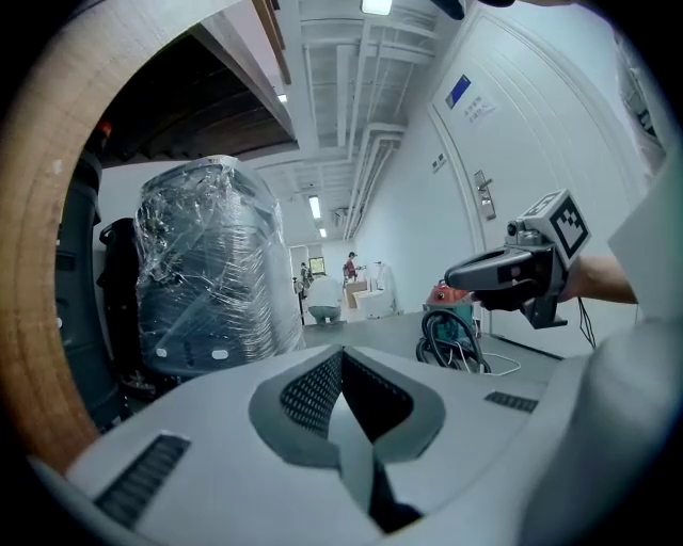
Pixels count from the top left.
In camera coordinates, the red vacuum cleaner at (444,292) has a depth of 36.5 inches.
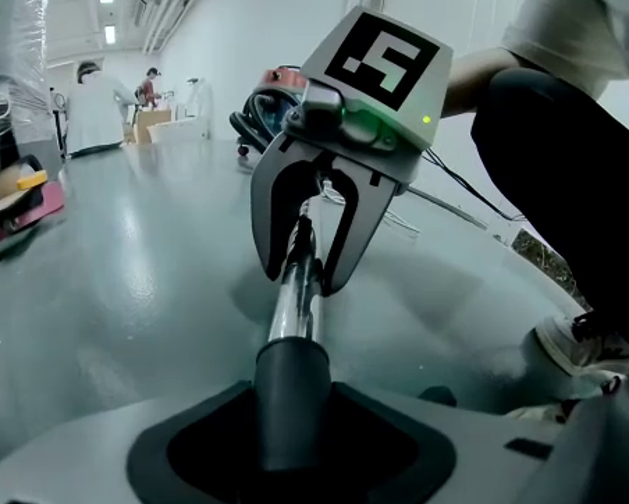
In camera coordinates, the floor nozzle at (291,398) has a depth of 2.9 inches.
